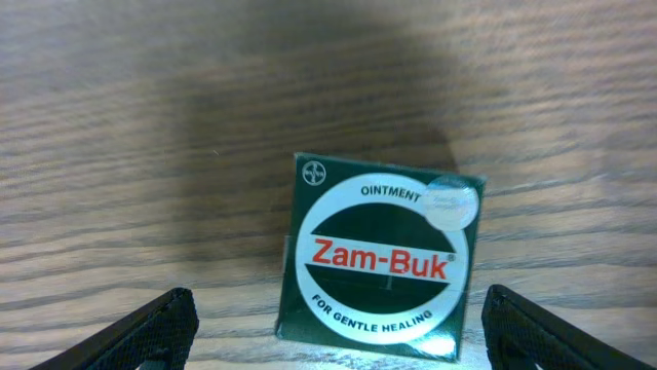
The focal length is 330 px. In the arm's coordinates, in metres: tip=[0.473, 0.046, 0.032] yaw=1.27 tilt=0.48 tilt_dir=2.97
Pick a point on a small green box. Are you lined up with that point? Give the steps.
Small green box: pixel (380, 248)
Going straight down, the gripper lands at: (331, 290)
Offset right in the image ≈ 0.016 m
Offset up in the image ≈ 0.015 m
Image right, in the arm's axes = (cos(yaw), sin(yaw)) = (cos(1.27), sin(1.27)) = (0.296, 0.955)
Image up, in the arm's axes = (-sin(yaw), cos(yaw)) = (-0.955, 0.296)
Move = offset right · image right + offset up · image up = 0.016 · (0.296, 0.955) + 0.015 · (-0.955, 0.296) = (-0.010, 0.020) m
Goal = tip + move = (0.473, 0.046) + (-0.010, 0.020) = (0.463, 0.066) m
Distance to move = √((-0.010)² + 0.020²) = 0.022 m
Lined up (within 0.02 m)? 0.022 ≥ 0.02, so no
